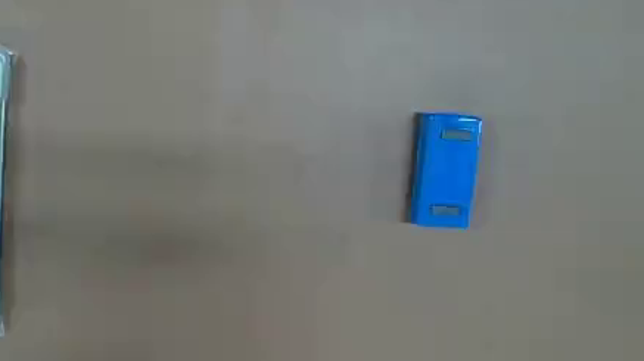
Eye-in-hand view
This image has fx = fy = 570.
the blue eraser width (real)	61 mm.
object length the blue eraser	111 mm.
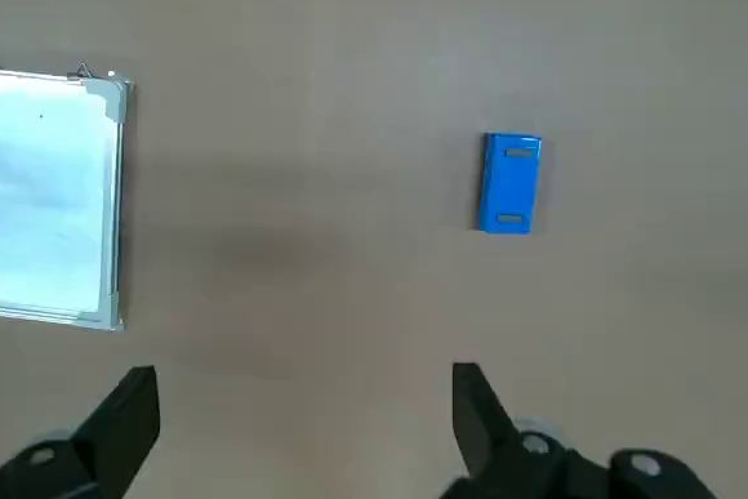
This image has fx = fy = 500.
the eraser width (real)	58 mm.
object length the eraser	109 mm.
